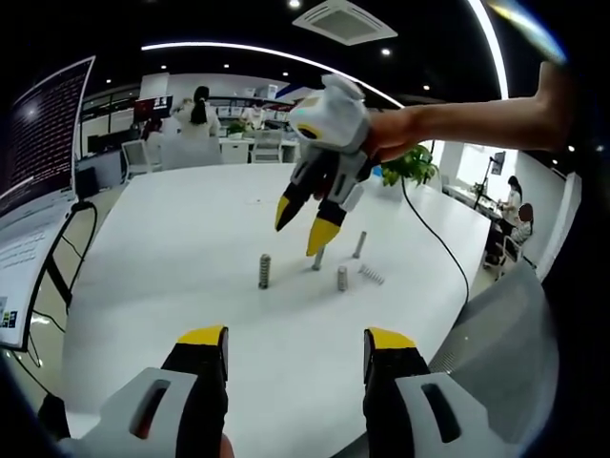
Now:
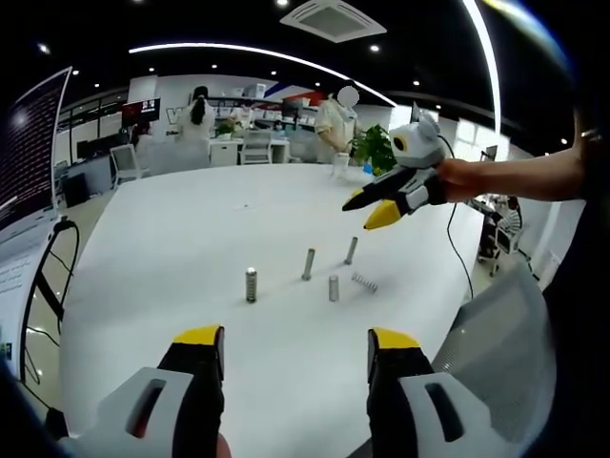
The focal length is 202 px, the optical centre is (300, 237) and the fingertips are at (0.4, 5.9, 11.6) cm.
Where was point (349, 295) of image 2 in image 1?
[357, 286]
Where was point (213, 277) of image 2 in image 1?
[224, 265]
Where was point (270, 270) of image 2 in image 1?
[281, 259]
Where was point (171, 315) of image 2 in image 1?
[181, 302]
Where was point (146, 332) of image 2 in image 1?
[156, 319]
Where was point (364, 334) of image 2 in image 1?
[362, 333]
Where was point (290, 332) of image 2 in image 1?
[299, 319]
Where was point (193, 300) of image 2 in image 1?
[205, 287]
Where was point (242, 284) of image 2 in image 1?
[255, 270]
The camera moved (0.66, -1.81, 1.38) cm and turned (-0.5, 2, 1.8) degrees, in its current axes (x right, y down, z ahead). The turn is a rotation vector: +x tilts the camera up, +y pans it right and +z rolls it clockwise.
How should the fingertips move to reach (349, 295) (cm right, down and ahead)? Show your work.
Same point in image 1: (357, 286)
Lens distortion: small
With the camera's turn undone = (357, 286) rotated by (0.5, -2, -1.8) degrees = (351, 282)
Parallax in y = 282 − 295 = -13 px
Pixels from centre = 282 − 237 = 45 px
Depth = (focal length × move down − pixels from centre × move ahead) ÷ parallax = (202 × (-1.81) − 45 × 1.38) ÷ (-13) = (-365.62 − 62.1) ÷ (-13) = -427.72 ÷ (-13) = 32.9 cm
Right of the camera ≈ 8.4 cm
Down from the camera ≈ 9.9 cm
From the fingertips = (right, down, depth) − fingertips = (8.4, 9.9, 32.9) − (0.4, 5.9, 11.6) = (8.0, 4.0, 21.3) cm
Between the fingers? no
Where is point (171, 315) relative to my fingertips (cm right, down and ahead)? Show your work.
Same point in image 1: (181, 302)
Lens distortion: too large to triangulate
Estimated depth ≈ 23.0 cm
Right of the camera ≈ -18.6 cm
Down from the camera ≈ 11.1 cm
From the fingertips = (right, down, depth) − fingertips = (-18.6, 11.1, 23.0) − (0.4, 5.9, 11.6) = (-19.0, 5.2, 11.4) cm
Between the fingers? no
